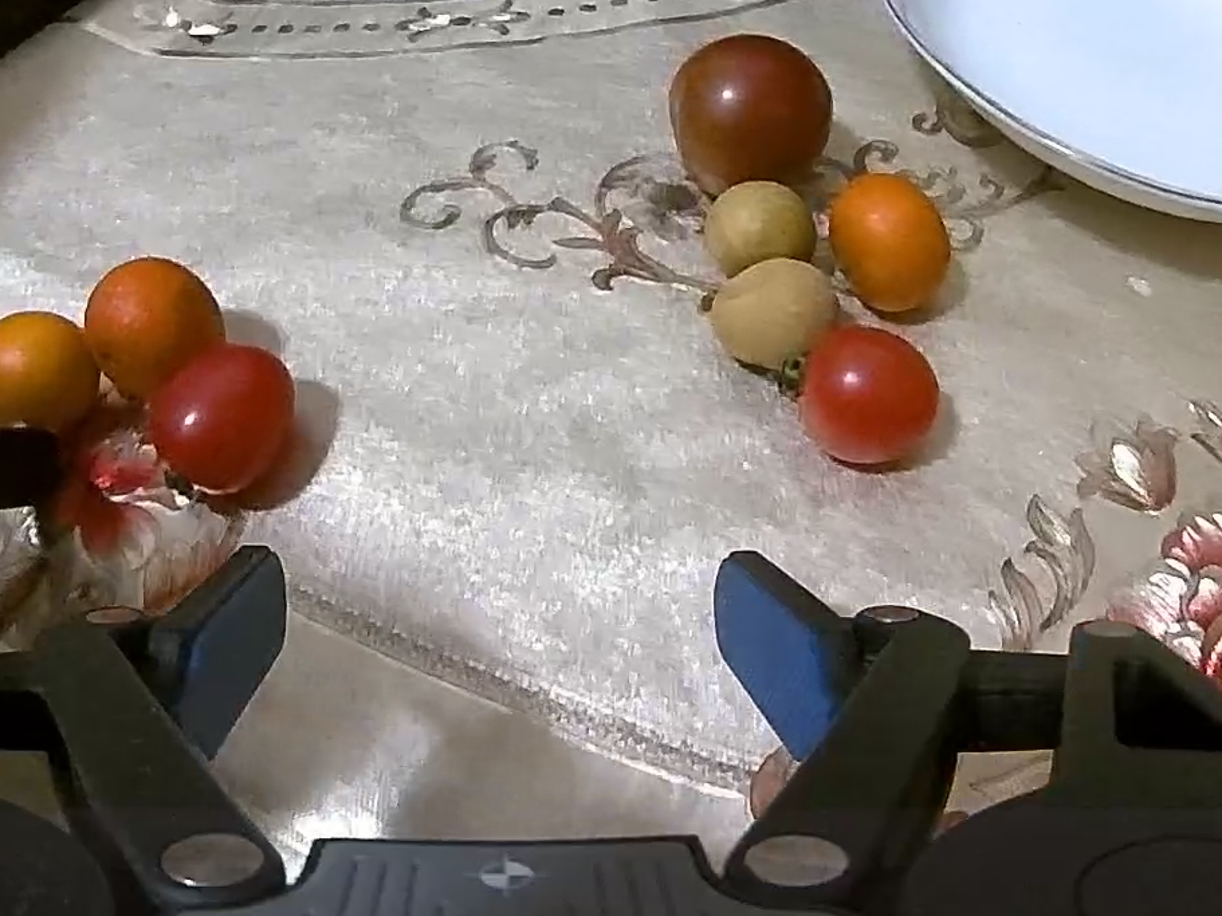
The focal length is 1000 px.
Who's farther from the camera here, the white flowered plate or the dark tomato seen at [749, 98]?
the white flowered plate
Who's farther from the camera here, the red tomato seen at [868, 396] or the floral beige cloth seen at [384, 98]?
the floral beige cloth
With the gripper opened to 97 millimetres, will the dark tomato seen at [749, 98] fit between the fingers? (yes/no)
yes
